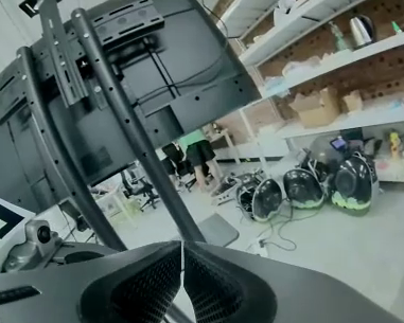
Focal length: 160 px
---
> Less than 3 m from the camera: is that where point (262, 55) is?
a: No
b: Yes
b
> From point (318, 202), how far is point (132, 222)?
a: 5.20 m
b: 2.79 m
b
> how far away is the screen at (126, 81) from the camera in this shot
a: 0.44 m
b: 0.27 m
a
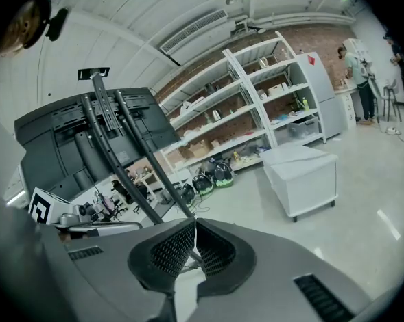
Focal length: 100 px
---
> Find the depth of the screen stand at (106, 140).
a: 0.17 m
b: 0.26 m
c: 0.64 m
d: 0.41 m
d
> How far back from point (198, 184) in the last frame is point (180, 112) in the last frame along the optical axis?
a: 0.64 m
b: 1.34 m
a
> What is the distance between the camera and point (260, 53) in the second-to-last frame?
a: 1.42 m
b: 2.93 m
a
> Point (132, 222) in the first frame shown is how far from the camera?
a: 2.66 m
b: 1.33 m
a
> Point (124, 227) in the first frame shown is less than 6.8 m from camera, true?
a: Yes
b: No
a
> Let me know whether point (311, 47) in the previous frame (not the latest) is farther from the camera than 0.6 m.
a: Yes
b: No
a
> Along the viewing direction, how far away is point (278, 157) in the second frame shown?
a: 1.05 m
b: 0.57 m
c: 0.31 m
a
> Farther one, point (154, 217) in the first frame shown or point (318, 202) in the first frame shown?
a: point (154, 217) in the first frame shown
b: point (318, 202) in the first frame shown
a
